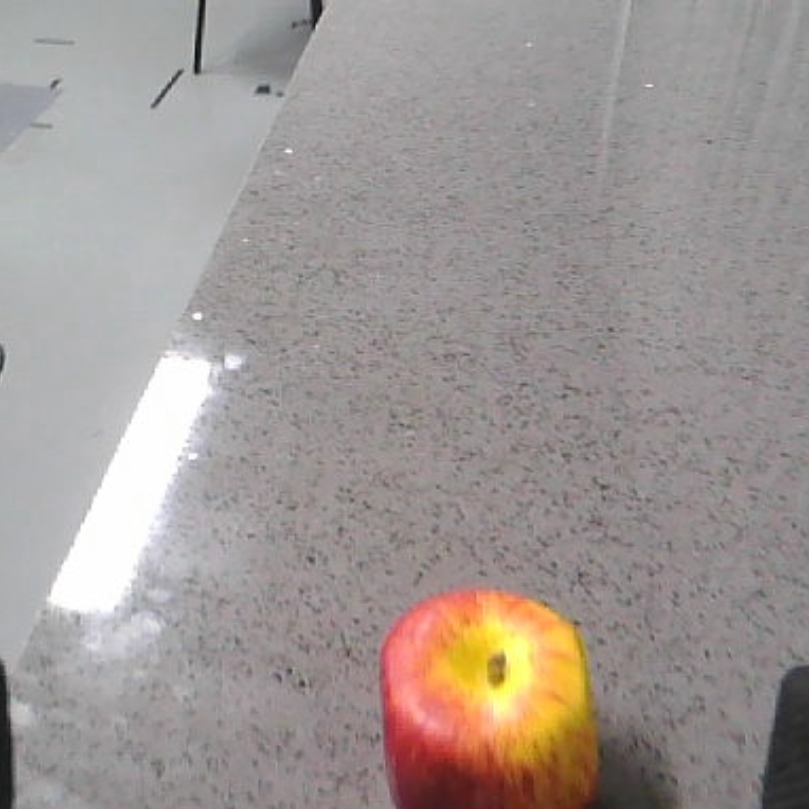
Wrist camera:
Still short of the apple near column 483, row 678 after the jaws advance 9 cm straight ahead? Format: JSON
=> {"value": true}
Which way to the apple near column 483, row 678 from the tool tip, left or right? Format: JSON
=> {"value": "right"}
